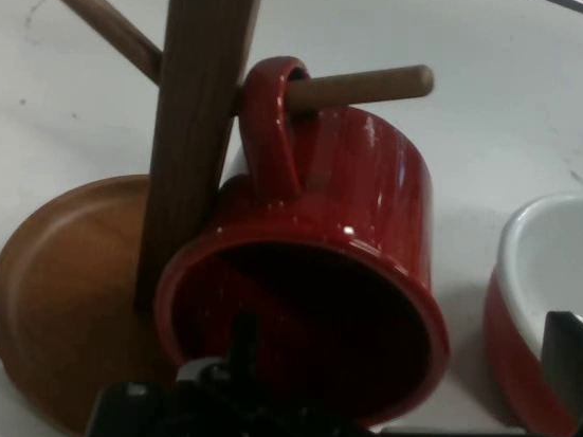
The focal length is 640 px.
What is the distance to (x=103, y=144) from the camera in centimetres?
37.8

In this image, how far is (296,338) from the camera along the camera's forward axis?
270 mm

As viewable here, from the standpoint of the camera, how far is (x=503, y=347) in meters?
0.296

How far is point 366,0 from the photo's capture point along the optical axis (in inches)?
22.58

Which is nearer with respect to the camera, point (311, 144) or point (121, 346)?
point (311, 144)

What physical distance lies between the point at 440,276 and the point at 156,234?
197mm

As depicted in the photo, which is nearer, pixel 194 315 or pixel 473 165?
pixel 194 315

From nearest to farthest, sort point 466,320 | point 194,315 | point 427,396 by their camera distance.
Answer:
point 427,396
point 194,315
point 466,320

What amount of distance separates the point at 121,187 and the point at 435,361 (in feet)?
0.628

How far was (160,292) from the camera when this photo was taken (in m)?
0.213

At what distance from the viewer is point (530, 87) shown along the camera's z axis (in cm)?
54.4

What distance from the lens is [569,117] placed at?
52.7cm

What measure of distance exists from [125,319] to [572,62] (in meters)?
0.488

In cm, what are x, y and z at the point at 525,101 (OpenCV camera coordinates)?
(19.2, -9.7, 52.8)

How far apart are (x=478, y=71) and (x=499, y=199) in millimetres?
152

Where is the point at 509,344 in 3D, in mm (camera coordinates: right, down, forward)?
(97, 56, 289)

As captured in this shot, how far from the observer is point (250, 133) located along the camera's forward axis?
0.195 meters

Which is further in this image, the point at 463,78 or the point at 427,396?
the point at 463,78

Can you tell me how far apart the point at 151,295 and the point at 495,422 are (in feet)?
0.592

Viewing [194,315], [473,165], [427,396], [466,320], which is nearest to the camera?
[427,396]

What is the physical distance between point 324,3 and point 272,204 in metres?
0.397

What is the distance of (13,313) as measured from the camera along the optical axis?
27.4cm

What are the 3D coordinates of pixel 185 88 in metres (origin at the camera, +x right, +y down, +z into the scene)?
(-0.031, -0.038, 0.186)
